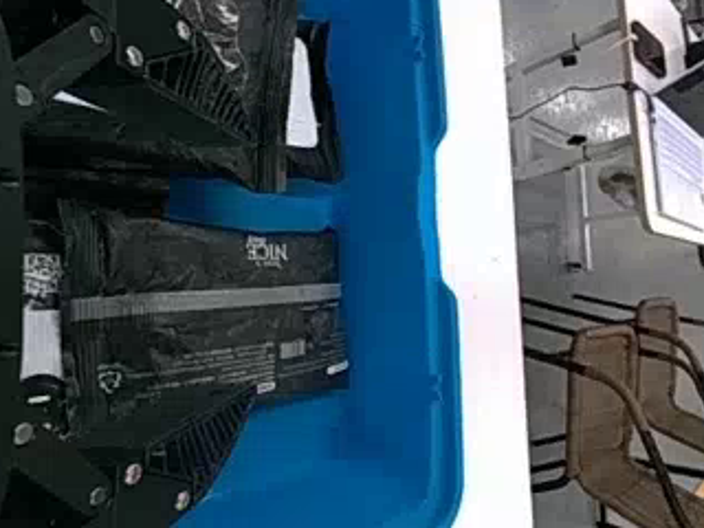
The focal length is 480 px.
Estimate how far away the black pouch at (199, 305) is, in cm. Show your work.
Actual size ≈ 12.2 cm
Opposite edges: (63, 318), (339, 292)
Size in pixels = √((339 − 63)² + (318 − 292)²) = 277 px
Distance = focal length × actual size / size in pixels = 480 × 12.2 / 277 = 21.1 cm
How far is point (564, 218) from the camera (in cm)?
215.0
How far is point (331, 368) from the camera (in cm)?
25.5
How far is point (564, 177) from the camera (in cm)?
219.3
